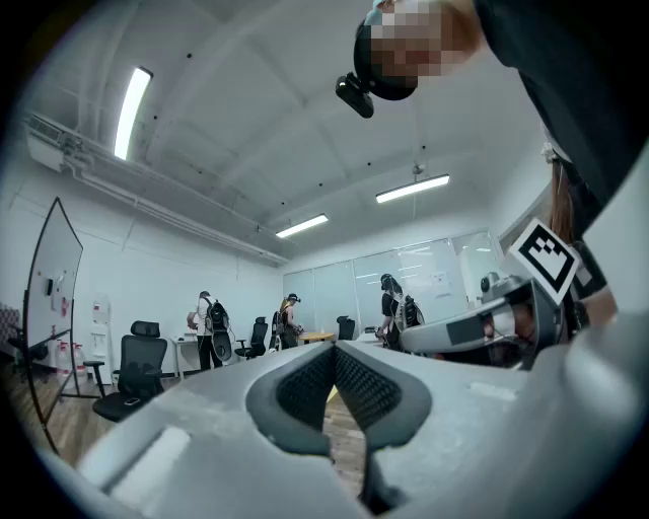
Need depth of pixel (x=374, y=249) from the camera. I need it in cm. A rough figure will do. 315 cm
nearer the camera? pixel (x=432, y=275) or pixel (x=387, y=127) Pixel (x=387, y=127)
depth of pixel (x=221, y=249)
I need it in cm. A rough figure will do. 298 cm
Please report the distance between the lens and pixel (x=361, y=337). I need it in cm. A rough figure will do. 219 cm
Estimate the real-world distance between pixel (x=322, y=252) and pixel (x=361, y=337). I need it in cm. A rough figure will do. 218 cm
